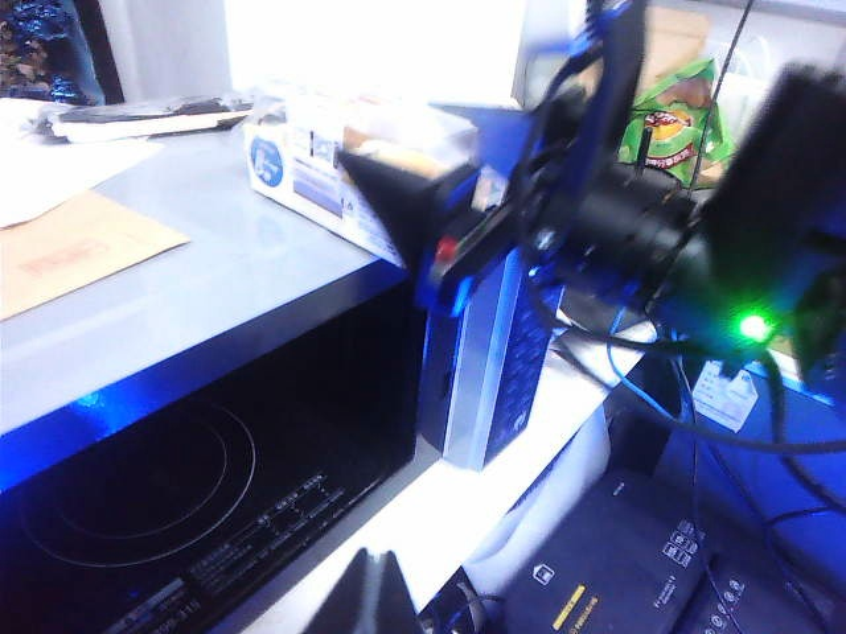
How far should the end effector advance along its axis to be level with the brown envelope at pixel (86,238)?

21.0 cm along the approach axis.

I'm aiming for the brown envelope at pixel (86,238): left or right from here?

The answer is left.

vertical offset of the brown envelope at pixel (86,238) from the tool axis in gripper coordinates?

Shift 2.9 cm down.

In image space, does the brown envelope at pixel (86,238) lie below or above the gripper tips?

In the image, the brown envelope at pixel (86,238) is above the gripper tips.

